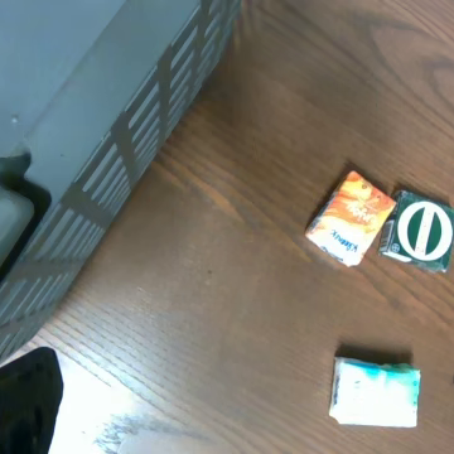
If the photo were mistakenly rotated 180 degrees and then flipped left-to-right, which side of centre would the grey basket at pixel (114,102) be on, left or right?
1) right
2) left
2
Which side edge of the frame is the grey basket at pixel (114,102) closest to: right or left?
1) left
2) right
1
